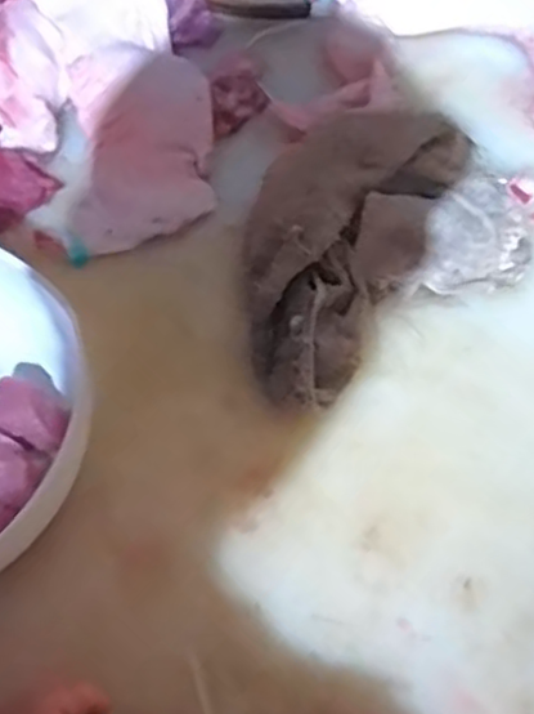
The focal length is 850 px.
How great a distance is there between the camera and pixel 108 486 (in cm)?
54.9

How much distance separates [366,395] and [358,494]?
2.58 inches

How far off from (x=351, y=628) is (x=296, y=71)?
426mm

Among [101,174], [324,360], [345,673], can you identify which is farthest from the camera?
[101,174]

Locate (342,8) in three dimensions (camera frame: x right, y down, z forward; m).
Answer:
(0.059, -0.270, 0.674)

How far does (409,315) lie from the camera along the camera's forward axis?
599 millimetres

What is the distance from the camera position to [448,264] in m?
0.578

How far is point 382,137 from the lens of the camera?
581 millimetres

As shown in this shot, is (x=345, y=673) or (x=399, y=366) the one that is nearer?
(x=345, y=673)

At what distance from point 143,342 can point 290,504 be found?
153 mm

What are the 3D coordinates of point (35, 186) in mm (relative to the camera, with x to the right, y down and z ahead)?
(-169, -124, 631)

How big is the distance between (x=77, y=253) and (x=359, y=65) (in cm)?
26.5

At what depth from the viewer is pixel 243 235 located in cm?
61.8

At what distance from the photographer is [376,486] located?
0.543 meters

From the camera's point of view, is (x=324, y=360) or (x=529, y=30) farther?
(x=529, y=30)

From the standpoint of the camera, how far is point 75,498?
1.792ft

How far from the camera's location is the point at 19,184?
0.629 m

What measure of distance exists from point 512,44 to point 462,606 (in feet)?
1.462

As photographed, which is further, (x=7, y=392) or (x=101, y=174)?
(x=101, y=174)

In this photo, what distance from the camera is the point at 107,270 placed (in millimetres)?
617

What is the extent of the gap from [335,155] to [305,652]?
32.2 cm

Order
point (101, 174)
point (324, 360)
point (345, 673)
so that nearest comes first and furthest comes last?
point (345, 673), point (324, 360), point (101, 174)

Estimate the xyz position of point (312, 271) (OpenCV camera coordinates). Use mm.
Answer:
(30, -57, 574)
